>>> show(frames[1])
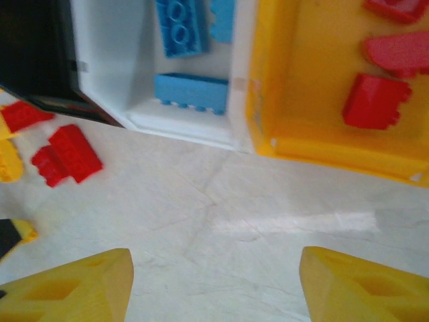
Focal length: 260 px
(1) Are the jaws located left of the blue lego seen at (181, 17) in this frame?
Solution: no
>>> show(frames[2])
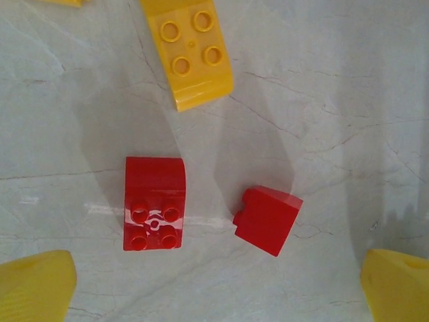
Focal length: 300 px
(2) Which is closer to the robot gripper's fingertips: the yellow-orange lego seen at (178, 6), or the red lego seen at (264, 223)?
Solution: the red lego
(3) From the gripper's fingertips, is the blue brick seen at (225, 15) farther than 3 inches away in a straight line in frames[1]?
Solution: yes
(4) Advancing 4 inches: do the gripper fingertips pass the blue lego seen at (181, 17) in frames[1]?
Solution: no
